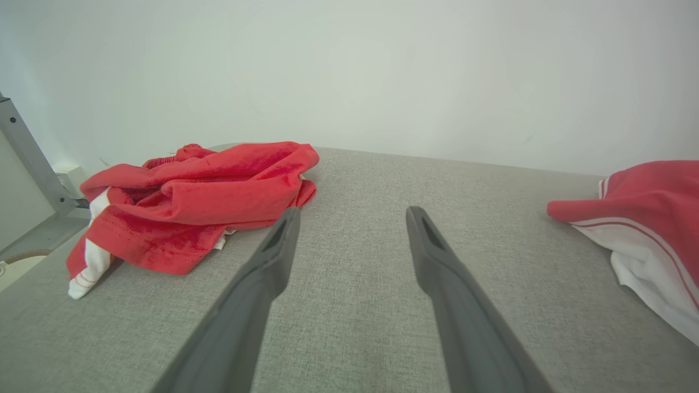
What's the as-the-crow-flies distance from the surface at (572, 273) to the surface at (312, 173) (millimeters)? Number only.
287
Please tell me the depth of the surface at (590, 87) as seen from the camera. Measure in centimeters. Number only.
47.3
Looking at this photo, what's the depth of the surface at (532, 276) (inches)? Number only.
8.4
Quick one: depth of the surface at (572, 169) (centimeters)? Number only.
55.6
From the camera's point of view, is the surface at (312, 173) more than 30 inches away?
no
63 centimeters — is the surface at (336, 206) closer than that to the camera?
yes
